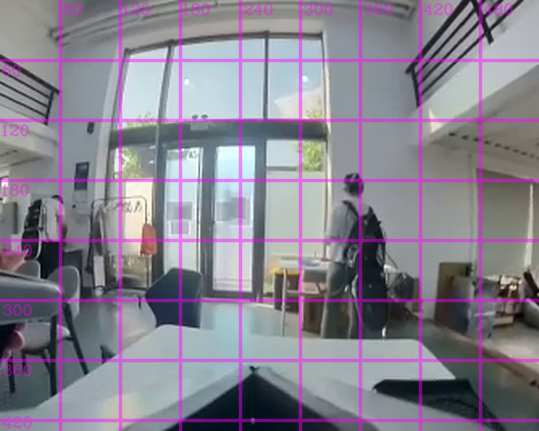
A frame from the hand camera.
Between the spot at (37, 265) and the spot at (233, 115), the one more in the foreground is the spot at (37, 265).
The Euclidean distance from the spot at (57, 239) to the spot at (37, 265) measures 1.49 m.
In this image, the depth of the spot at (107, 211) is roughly 3.52 m.
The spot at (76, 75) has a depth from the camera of 3.59 m.
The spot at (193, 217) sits 3.65 m from the camera.
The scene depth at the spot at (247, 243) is 3.59 m.
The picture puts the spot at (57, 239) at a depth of 2.76 m.
